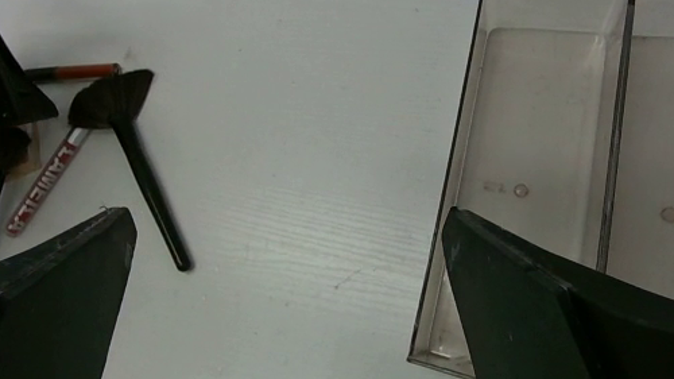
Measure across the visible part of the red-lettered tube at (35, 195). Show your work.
Actual size ≈ 10.8 cm
Opposite edges: (8, 235), (82, 128)
Size in pixels = √((82 − 8)² + (235 − 128)²) = 130 px
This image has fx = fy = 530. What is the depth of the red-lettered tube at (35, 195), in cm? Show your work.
Depth = focal length × actual size / size in pixels = 530 × 10.8 / 130 = 44.0 cm
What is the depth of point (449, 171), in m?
0.335
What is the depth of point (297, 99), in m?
0.399
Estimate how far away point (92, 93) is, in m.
0.447
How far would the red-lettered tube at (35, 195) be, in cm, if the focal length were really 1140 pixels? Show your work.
Depth = focal length × actual size / size in pixels = 1140 × 10.8 / 130 = 94.7 cm
